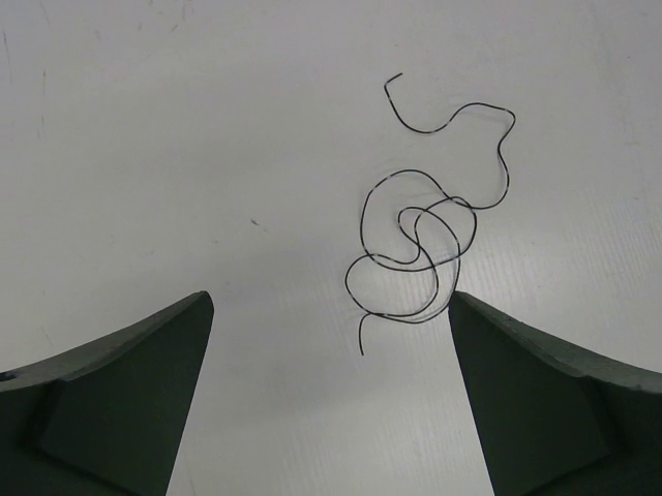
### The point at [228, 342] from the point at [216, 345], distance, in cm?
1cm

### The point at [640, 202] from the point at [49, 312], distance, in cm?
47cm

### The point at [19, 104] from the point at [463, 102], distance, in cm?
36cm

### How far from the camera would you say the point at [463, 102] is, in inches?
12in

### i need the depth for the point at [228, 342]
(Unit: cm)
31cm

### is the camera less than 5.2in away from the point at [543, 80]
no

